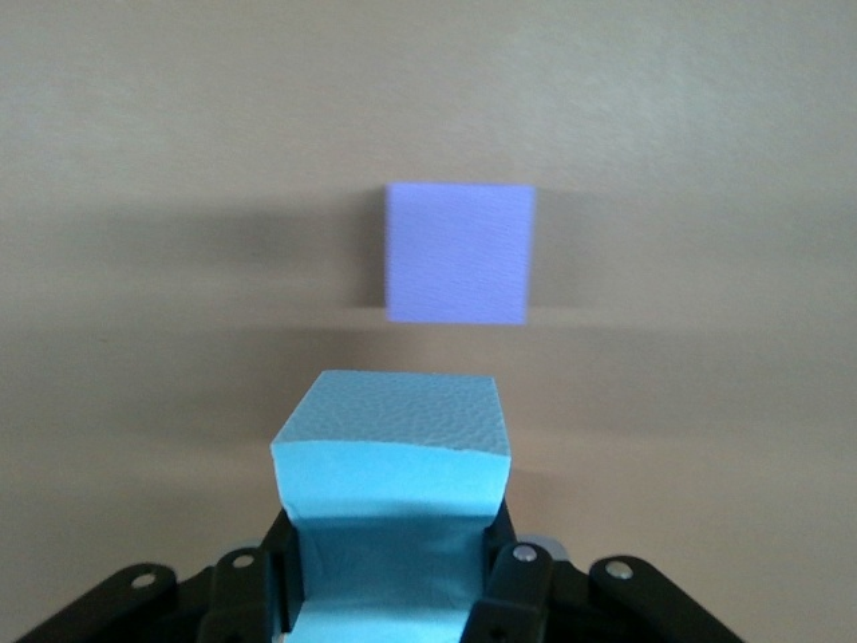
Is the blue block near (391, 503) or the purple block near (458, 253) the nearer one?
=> The blue block
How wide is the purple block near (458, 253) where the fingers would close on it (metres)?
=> 0.059 metres
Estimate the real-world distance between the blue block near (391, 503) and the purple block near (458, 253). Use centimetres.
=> 11.5 centimetres
